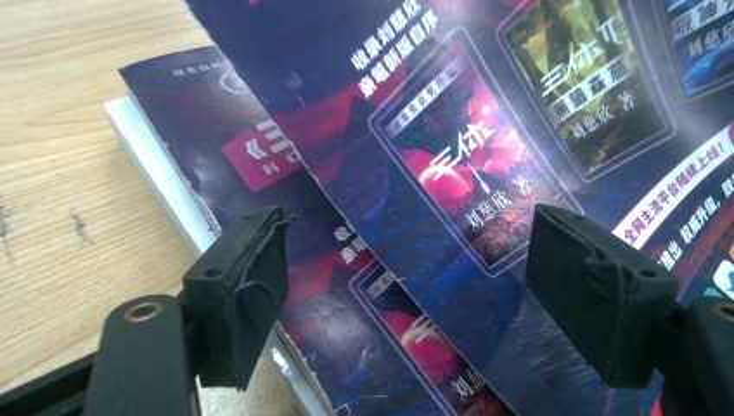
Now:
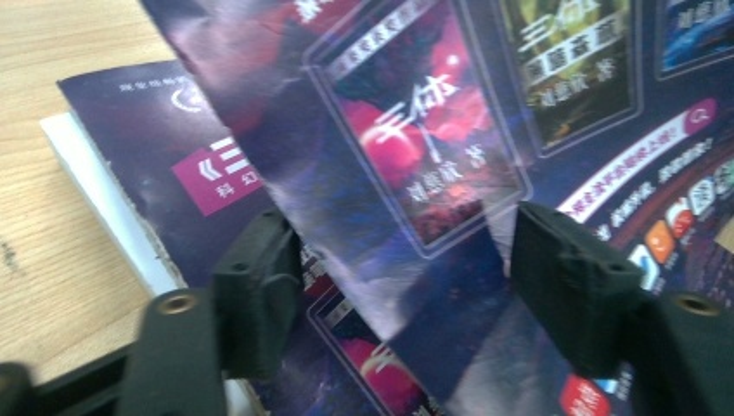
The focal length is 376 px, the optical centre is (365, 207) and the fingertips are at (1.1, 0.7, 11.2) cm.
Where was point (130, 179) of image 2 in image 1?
[185, 159]
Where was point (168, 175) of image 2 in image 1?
[219, 155]
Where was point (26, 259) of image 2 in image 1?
[94, 229]
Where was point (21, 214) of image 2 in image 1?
[88, 189]
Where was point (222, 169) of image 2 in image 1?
[267, 148]
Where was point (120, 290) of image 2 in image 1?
[175, 260]
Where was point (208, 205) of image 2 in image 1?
[255, 182]
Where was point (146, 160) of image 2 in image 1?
[198, 141]
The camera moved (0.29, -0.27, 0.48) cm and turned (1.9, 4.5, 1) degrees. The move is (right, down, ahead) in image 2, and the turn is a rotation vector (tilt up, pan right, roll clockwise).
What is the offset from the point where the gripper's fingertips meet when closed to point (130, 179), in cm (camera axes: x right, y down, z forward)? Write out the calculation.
Same point in image 1: (185, 159)
Lens distortion: small
With the camera's turn undone = (185, 159) rotated by (-1.9, -4.5, -1) degrees = (147, 173)
Parallax in x = 147 - 130 = 17 px
Pixels from centre = 147 - 365 = -218 px
Depth = (focal length * move right - pixels from centre * move ahead) / parallax = (376 * 0.29 - (-218) * 0.48) / 17 = (109.04 - (-104.64)) / 17 = 213.68 / 17 = 12.6 cm
Right of the camera = (x - centre x) * depth / focal length = (130 - 365) * 12.6 / 376 = -7.9 cm
Down from the camera = (y - centre y) * depth / focal length = (179 - 207) * 12.6 / 376 = -0.9 cm
Offset = (right, down, depth) - fingertips = (-7.9, -0.9, 12.6) - (1.1, 0.7, 11.2) = (-9.0, -1.6, 1.4) cm
Is that point where the fingertips would close? no
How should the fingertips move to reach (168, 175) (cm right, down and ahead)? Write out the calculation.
Same point in image 1: (219, 155)
Lens distortion: small
With the camera's turn undone = (219, 155) rotated by (-1.9, -4.5, -1) degrees = (184, 169)
Parallax in x = 184 - 168 = 16 px
Pixels from centre = 184 - 365 = -181 px
Depth = (focal length * move right - pixels from centre * move ahead) / parallax = (376 * 0.29 - (-181) * 0.48) / 16 = (109.04 - (-86.88)) / 16 = 195.92 / 16 = 12.2 cm
Right of the camera = (x - centre x) * depth / focal length = (168 - 365) * 12.2 / 376 = -6.4 cm
Down from the camera = (y - centre y) * depth / focal length = (175 - 207) * 12.2 / 376 = -1.0 cm
Offset = (right, down, depth) - fingertips = (-6.4, -1.0, 12.2) - (1.1, 0.7, 11.2) = (-7.5, -1.7, 1.0) cm
Is that point where the fingertips would close? no
